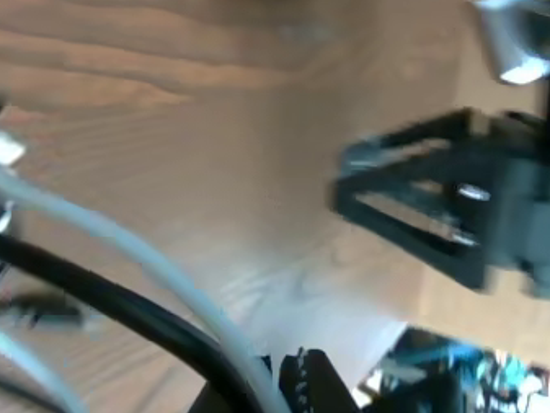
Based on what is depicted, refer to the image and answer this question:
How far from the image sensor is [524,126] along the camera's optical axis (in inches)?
10.04

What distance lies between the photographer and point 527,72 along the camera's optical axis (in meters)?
0.23

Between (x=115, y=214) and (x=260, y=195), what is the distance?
15.1 centimetres

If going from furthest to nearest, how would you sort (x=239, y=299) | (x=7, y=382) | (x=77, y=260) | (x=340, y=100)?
(x=340, y=100)
(x=239, y=299)
(x=77, y=260)
(x=7, y=382)

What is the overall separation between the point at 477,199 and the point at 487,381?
265.0 centimetres

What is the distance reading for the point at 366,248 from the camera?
0.68 metres

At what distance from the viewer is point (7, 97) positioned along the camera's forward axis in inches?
9.03

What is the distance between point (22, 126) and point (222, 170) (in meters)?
0.16

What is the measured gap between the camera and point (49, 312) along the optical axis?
27.9cm

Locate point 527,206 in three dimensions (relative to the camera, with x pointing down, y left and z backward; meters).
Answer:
(0.000, -0.103, -0.215)

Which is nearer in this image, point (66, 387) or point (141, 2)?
point (141, 2)

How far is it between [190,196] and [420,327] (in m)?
0.78

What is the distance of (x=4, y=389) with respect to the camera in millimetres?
266

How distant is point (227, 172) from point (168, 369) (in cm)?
14.7

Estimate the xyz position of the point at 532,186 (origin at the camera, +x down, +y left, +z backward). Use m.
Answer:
(-0.008, -0.104, -0.213)

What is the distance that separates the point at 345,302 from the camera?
2.168ft

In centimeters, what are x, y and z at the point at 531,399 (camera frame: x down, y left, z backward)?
(98.8, -131.6, -273.0)

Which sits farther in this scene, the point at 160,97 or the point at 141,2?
the point at 160,97

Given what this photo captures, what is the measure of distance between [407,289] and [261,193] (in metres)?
0.55

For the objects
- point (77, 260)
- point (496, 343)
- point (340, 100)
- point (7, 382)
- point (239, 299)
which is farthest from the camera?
point (496, 343)

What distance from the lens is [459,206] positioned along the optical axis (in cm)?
23.6

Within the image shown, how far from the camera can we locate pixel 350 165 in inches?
11.51

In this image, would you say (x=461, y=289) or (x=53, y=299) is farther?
(x=461, y=289)
